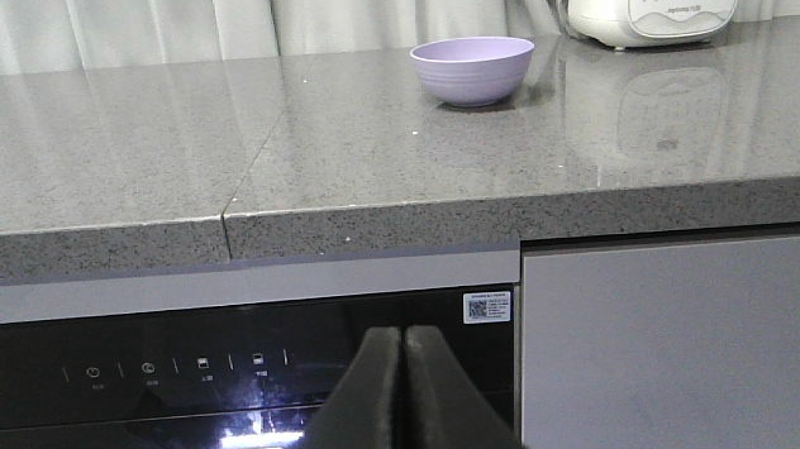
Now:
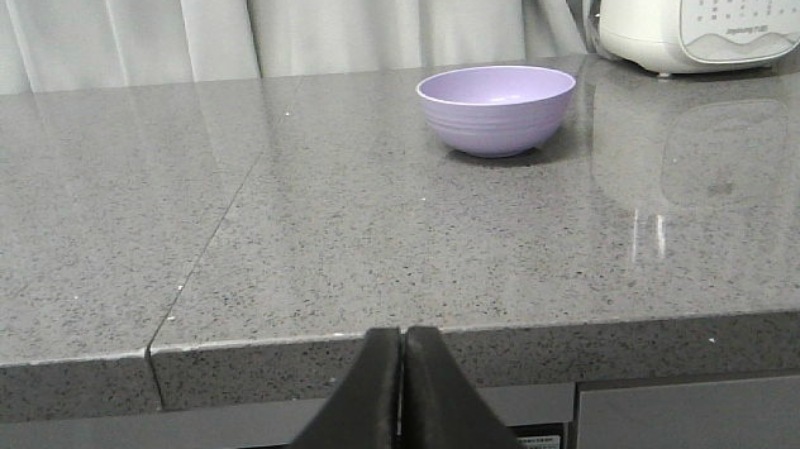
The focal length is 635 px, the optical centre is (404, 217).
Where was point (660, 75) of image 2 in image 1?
[616, 48]
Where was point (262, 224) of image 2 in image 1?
[292, 150]
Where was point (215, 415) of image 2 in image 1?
[265, 269]
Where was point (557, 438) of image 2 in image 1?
[508, 293]
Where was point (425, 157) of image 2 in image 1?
[417, 107]
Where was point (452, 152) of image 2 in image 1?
[439, 105]
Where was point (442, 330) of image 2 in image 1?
[423, 202]
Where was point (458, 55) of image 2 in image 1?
[449, 34]
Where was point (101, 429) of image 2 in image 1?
[185, 280]
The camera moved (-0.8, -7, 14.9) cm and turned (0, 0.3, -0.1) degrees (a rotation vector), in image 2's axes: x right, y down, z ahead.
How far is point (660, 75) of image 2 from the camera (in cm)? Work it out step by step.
In image 1: (616, 48)
Lens distortion: small
Without the rotation = (616, 48) rotated by (0, -0.3, 0.1) degrees = (613, 49)
Disparity in x = 613 − 660 = -47 px
Pixels from centre = 613 − 404 = 209 px
Depth = (focal length × move right − pixels from centre × move ahead) ÷ disparity = (635 × (-0.8) − 209 × 14.9) ÷ (-47) = (-508 − 3114.1) ÷ (-47) = -3622.1 ÷ (-47) = 77.1 cm
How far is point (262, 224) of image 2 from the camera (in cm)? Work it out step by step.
In image 1: (292, 150)
Lens distortion: small
Without the rotation = (292, 150) rotated by (0, -0.3, 0.1) degrees = (289, 150)
Disparity in y = 150 − 224 = -74 px
Pixels from centre = 150 − 217 = -67 px
Depth = (focal length × move down − pixels from centre × move ahead) ÷ disparity = (635 × (-7) − (-67) × 14.9) ÷ (-74) = (-4445 − (-998.3)) ÷ (-74) = -3446.7 ÷ (-74) = 46.6 cm
